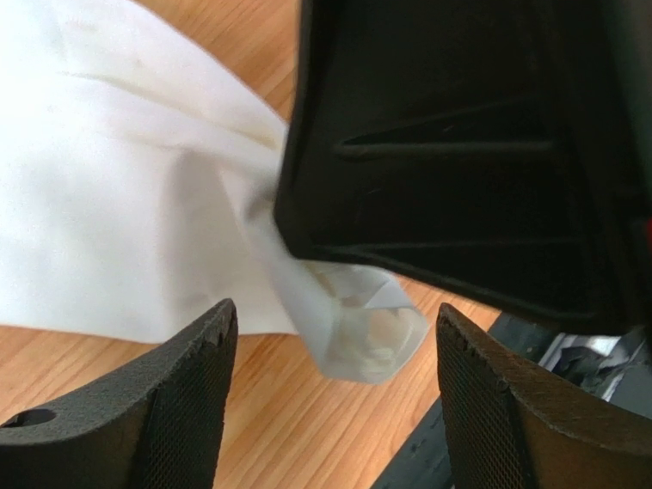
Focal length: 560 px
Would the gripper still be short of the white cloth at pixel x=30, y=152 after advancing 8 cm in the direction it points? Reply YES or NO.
NO
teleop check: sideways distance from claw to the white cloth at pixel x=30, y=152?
left 0.089 m
